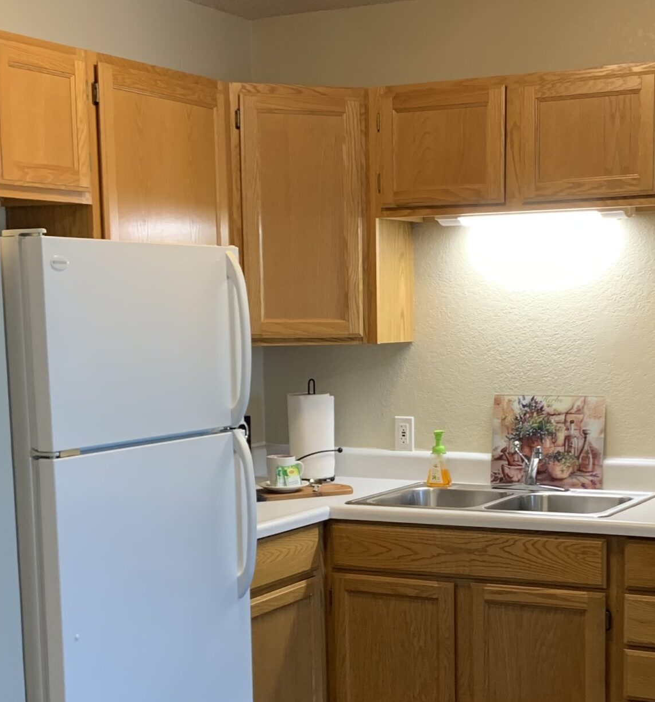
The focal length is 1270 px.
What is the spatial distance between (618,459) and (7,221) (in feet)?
6.50

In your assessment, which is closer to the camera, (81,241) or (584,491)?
(81,241)

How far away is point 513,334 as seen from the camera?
13.7 ft

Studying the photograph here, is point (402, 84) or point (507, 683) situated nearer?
point (507, 683)

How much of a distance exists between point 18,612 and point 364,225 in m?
1.84

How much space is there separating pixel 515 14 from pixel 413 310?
1.01 metres

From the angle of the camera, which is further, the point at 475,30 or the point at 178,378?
the point at 475,30

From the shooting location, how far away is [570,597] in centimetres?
340

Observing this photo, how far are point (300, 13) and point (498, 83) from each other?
39.3 inches

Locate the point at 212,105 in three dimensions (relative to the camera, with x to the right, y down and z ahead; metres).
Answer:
(-0.34, -0.74, 3.93)

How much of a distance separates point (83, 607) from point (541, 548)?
1338 mm

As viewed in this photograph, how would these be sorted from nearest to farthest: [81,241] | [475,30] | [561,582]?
[81,241]
[561,582]
[475,30]

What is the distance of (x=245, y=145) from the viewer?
3.99 m

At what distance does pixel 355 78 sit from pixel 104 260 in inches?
74.9

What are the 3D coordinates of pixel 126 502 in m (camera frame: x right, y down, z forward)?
(-0.44, 0.33, 2.78)

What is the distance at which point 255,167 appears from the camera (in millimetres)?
4004

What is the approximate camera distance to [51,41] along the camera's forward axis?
148 inches

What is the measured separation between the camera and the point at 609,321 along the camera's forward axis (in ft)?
13.1

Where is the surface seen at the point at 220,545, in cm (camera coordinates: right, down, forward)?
(-26, 47, 307)

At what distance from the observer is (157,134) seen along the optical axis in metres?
3.72

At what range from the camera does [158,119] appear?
373cm

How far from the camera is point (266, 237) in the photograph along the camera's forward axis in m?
4.02

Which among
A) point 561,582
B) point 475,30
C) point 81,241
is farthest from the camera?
point 475,30
